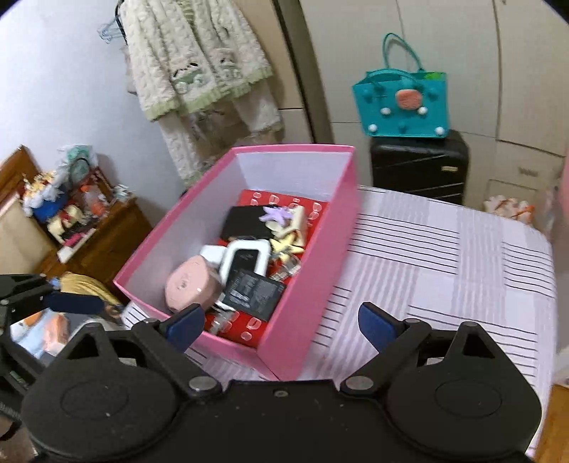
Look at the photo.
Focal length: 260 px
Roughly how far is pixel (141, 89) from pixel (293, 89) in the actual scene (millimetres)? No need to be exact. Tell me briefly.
695 mm
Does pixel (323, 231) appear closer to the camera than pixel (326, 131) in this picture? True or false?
True
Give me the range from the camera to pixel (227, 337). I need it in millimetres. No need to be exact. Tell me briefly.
Roughly 291 mm from the viewpoint.
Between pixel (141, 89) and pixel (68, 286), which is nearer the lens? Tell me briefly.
The nearer one is pixel (141, 89).
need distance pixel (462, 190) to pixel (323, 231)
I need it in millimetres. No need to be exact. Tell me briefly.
782 mm or so.
